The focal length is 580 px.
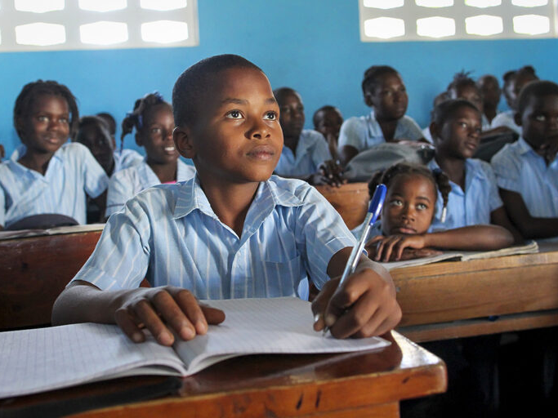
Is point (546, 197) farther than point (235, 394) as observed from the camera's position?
Yes

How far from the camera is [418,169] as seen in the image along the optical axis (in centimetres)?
197

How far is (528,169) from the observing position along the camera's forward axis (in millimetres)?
2635

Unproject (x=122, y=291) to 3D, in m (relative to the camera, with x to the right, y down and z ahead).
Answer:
(-0.19, 0.10, 0.71)

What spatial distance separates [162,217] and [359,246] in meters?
0.46

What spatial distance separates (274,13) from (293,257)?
4.38 meters

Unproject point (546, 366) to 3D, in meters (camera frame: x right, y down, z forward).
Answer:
(0.78, 0.46, 1.70)

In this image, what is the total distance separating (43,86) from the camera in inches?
111

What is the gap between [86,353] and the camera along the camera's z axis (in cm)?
56

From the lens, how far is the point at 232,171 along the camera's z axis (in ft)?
3.38

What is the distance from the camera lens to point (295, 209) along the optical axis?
106 cm

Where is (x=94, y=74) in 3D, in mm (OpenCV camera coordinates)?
(-1492, -1086, 4662)

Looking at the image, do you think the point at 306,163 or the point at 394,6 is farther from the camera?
the point at 394,6

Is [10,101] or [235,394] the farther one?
[10,101]

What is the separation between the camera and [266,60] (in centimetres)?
509

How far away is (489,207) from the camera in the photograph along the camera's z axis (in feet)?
8.03

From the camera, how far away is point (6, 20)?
14.6 ft

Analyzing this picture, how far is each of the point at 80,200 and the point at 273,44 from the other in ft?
9.22

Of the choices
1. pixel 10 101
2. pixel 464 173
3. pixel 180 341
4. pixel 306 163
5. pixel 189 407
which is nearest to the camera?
pixel 189 407

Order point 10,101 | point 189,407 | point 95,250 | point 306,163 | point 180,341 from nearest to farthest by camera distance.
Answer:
1. point 189,407
2. point 180,341
3. point 95,250
4. point 306,163
5. point 10,101

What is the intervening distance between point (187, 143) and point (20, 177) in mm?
1864

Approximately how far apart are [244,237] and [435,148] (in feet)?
5.88

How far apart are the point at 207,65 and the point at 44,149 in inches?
76.4
